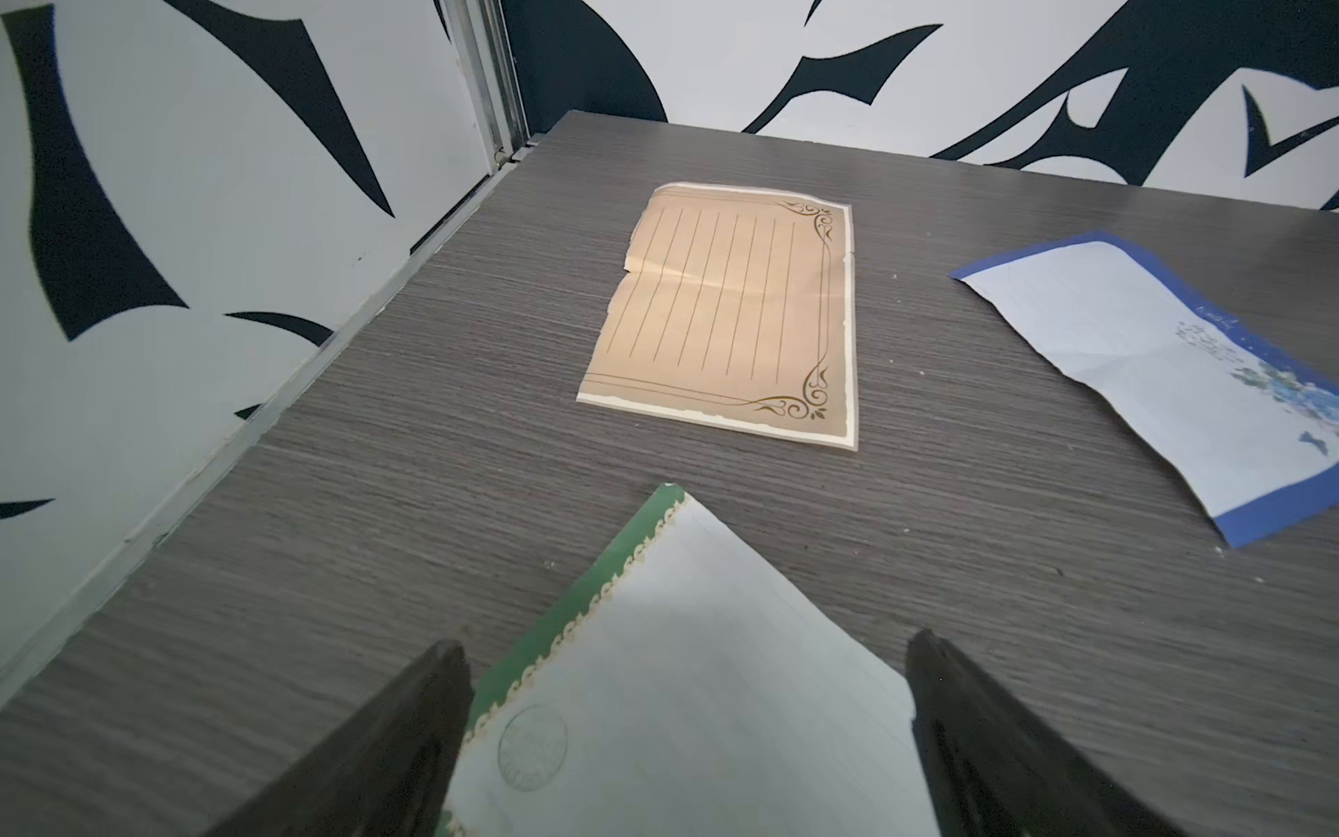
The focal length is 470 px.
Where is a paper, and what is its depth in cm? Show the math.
Location: (727, 335)
Opposite edges: (618, 286), (853, 326)
Size in the image = √((853 - 618)² + (326 - 286)²) = 238 px
Actual size ≈ 12.8 cm
Distance from the camera = focal length · actual size / size in the image = 470 · 12.8 / 238 = 25.3 cm
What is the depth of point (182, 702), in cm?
13.9
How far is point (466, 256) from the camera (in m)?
0.283
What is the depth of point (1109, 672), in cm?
14.7
